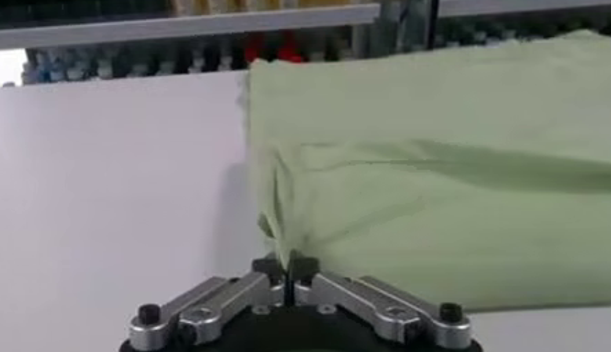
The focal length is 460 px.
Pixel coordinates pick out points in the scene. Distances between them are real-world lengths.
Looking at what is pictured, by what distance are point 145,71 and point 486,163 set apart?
3.176 ft

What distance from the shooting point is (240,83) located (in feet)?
1.39

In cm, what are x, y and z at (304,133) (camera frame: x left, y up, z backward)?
(0.2, 3.2, -33.5)

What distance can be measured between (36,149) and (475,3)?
2.997ft

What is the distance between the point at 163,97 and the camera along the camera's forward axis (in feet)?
1.33

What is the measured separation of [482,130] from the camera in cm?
33.6

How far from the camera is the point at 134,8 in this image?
0.90 meters

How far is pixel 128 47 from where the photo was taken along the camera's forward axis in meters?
1.14

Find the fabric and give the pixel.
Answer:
(282, 239)

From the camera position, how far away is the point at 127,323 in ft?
0.68

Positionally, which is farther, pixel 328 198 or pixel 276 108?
pixel 276 108

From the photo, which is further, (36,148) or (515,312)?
(36,148)

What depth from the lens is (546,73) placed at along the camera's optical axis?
0.41 meters

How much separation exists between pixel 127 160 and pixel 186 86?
128 mm

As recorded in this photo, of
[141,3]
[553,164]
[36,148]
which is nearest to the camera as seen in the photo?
[553,164]

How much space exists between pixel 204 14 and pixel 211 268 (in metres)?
0.81

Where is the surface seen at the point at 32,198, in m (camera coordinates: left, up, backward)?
(0.181, -0.015, -0.283)

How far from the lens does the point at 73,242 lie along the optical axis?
25.0 cm
